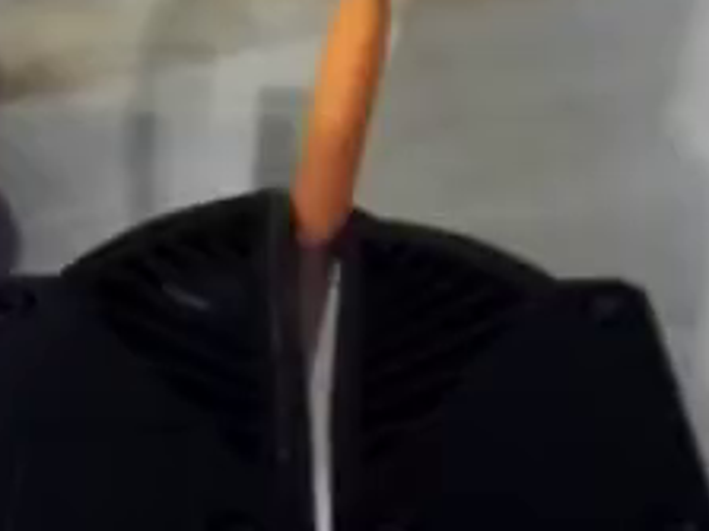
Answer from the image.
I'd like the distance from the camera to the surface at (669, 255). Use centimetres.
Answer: 29.8 centimetres
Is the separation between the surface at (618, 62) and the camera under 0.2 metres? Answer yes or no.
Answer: no
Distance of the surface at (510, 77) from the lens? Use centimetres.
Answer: 29.0 centimetres
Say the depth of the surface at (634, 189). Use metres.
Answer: 0.295 metres
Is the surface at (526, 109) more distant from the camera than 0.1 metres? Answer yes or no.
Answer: yes
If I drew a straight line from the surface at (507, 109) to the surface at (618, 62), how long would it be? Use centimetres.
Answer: 3.0 centimetres
